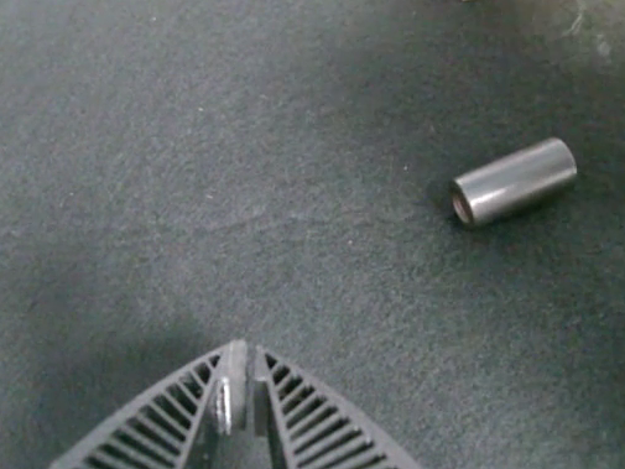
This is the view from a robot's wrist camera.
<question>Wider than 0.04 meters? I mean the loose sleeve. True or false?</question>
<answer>False.</answer>
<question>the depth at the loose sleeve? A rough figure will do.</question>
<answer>0.17 meters or so.</answer>
